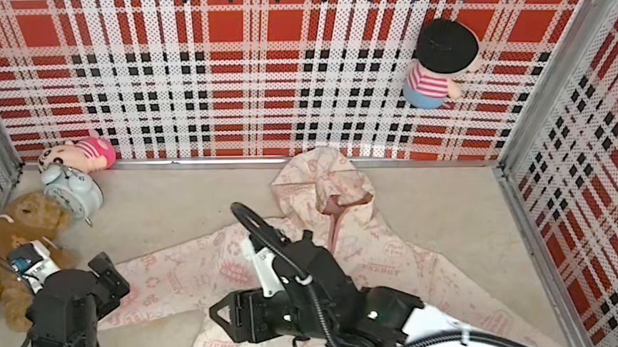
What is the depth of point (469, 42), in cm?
94.4
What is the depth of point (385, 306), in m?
0.566
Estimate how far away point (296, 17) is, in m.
0.996
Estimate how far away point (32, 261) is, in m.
0.662
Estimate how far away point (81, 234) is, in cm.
110.6
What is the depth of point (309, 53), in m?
1.066
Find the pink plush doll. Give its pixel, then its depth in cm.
(88, 154), 117.7 cm
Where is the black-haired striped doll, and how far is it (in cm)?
(444, 48), 94.2 cm
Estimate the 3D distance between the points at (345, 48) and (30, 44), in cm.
62.9
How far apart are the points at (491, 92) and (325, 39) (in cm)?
39.8
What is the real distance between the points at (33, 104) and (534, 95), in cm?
108.9
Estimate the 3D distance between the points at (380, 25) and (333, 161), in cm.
31.5
